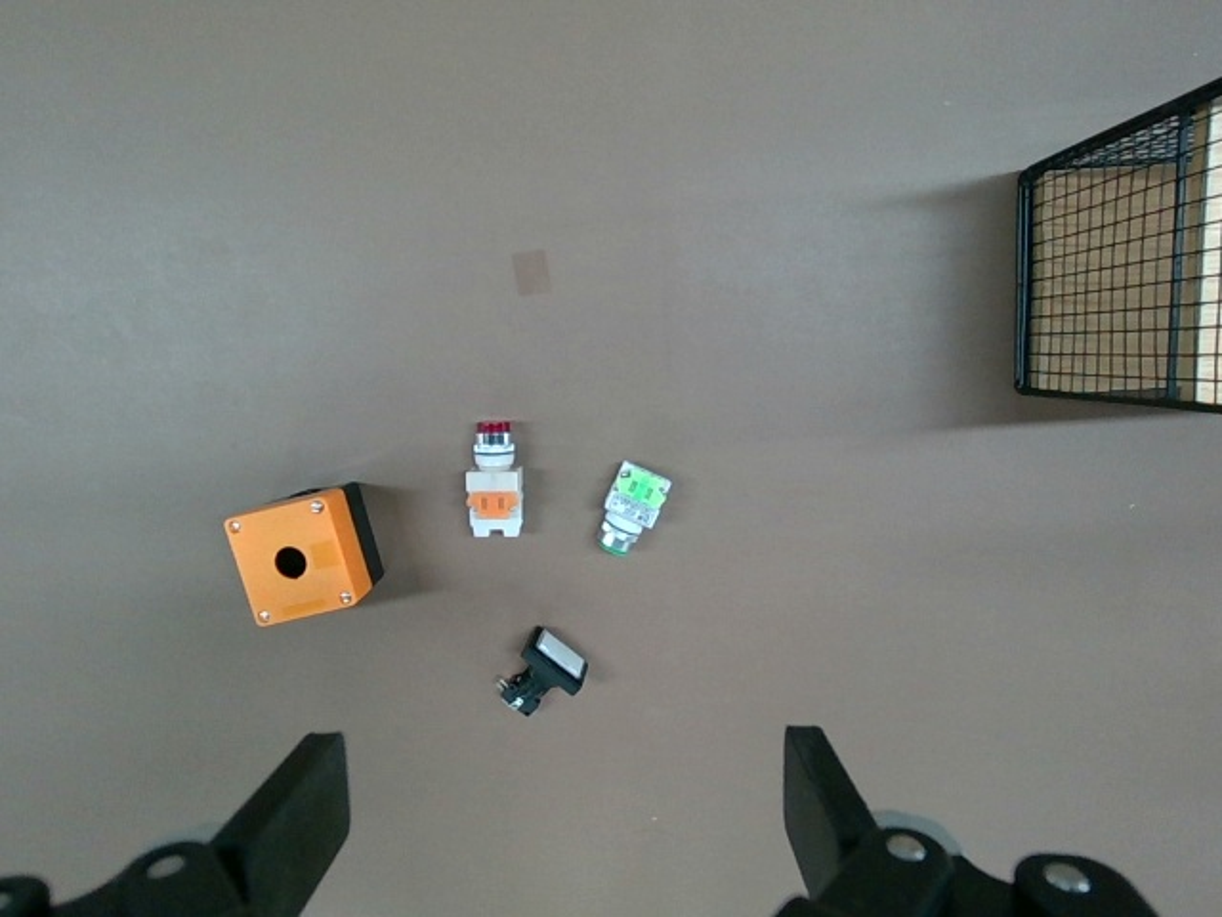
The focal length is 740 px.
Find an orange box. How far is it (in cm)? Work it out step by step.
Pixel: (302, 549)
Endpoints: (290, 500), (321, 612)
Span in pixels = √((321 - 290)² + (612 - 500)²) = 116 px
Physical span ≈ 7.9 cm
Depth = focal length × physical span / span in pixels = 740 × 7.9 / 116 = 50.4 cm
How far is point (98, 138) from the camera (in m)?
0.51
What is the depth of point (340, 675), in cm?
57.2
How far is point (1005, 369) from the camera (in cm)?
53.8
